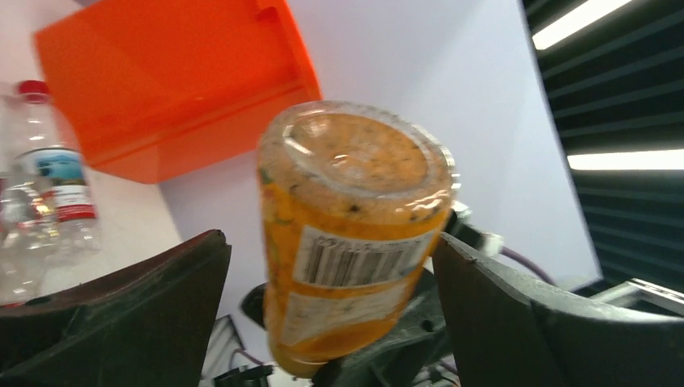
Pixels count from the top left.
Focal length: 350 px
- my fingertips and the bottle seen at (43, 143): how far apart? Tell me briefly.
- Measured from the fingertips, the bottle seen at (43, 143) is 17.7 in away.
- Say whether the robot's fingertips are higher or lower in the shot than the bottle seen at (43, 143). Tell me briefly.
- The robot's fingertips are lower in the shot.
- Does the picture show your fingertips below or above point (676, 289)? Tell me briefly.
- The fingertips appear above point (676, 289) in the picture.
